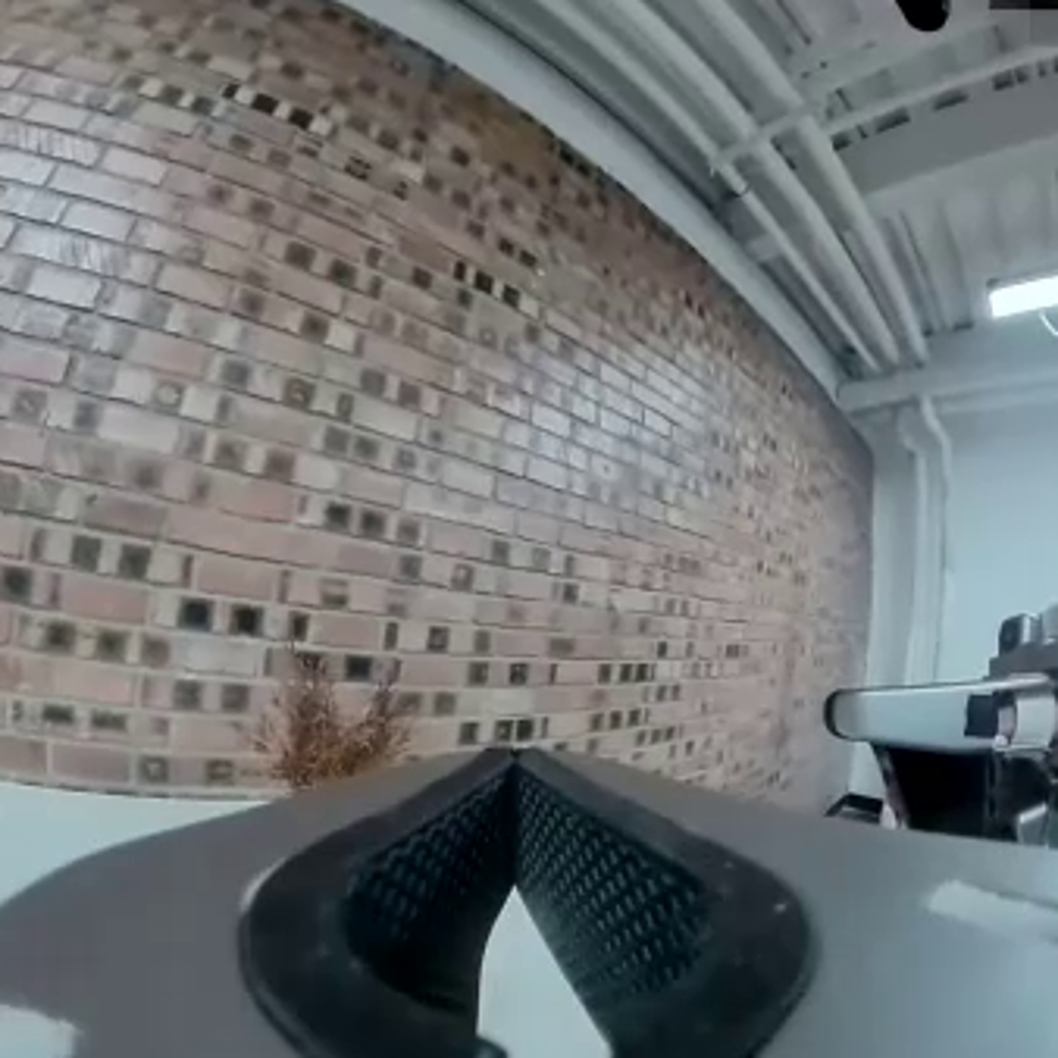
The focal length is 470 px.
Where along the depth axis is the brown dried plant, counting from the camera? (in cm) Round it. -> 52
